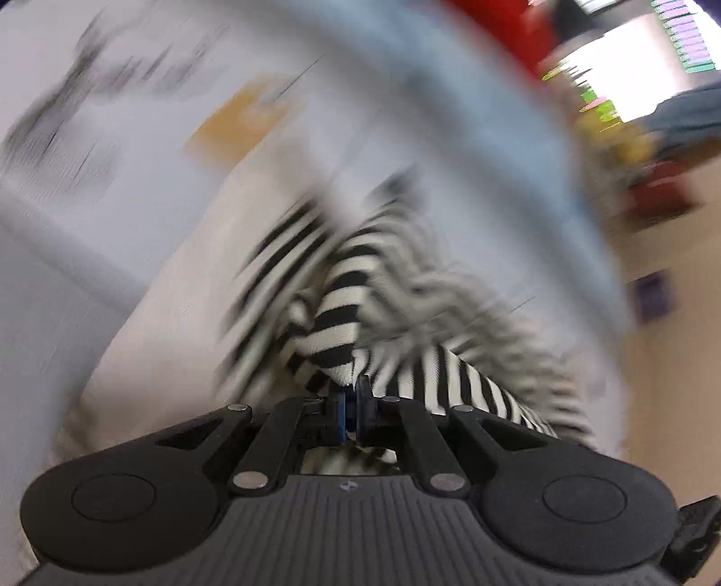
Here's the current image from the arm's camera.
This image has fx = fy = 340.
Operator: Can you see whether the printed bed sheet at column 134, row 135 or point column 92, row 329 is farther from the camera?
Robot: Looks like the printed bed sheet at column 134, row 135.
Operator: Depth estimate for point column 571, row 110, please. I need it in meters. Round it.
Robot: That's 0.87m.
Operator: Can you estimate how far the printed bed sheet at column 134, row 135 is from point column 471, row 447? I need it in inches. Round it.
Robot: Around 11in, point to point.
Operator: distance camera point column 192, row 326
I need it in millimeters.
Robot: Roughly 188mm from the viewpoint.
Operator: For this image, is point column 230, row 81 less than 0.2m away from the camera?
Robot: no
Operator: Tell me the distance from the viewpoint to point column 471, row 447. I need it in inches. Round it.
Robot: Close to 3in.
